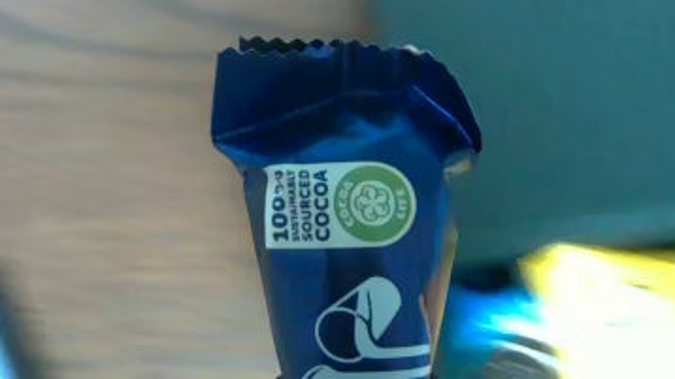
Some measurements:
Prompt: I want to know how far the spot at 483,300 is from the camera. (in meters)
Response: Somewhere near 0.205 meters.

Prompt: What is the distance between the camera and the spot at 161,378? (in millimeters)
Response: Estimated at 243 millimeters.

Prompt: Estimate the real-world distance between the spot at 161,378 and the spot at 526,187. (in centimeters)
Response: About 15.9 centimeters, straight-line.

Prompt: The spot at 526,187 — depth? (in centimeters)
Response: 18.2 centimeters, roughly.

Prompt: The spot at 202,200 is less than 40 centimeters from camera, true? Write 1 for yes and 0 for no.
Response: 1

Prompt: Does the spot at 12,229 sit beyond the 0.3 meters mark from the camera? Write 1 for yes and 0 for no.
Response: 0

